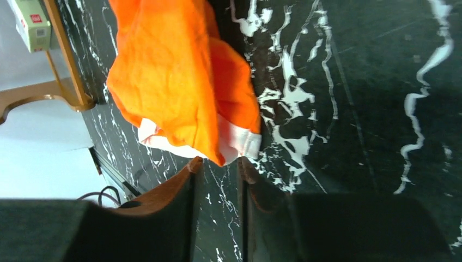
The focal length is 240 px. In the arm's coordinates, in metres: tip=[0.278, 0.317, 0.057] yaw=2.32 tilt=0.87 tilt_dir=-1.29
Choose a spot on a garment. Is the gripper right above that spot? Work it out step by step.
Garment: at (178, 83)
Spot straight below the gripper: (250, 143)
Error right in the picture: about -0.040 m
Error up in the picture: about 0.041 m
Picture right, in the arm's axes = (cos(yaw), sin(yaw)) = (cos(2.32), sin(2.32)) = (-0.681, 0.732)
Picture up, in the arm's axes = (-sin(yaw), cos(yaw)) = (-0.732, -0.681)
Move = error right * picture right + error up * picture up = -0.040 * (-0.681, 0.732) + 0.041 * (-0.732, -0.681) = (-0.003, -0.057) m
Target = tip + move = (0.278, 0.317) + (-0.003, -0.057) = (0.275, 0.260) m
Length of the move = sqrt((-0.003)^2 + (-0.057)^2) = 0.057 m
Lined up (within 0.02 m)? 0.057 >= 0.02, so no
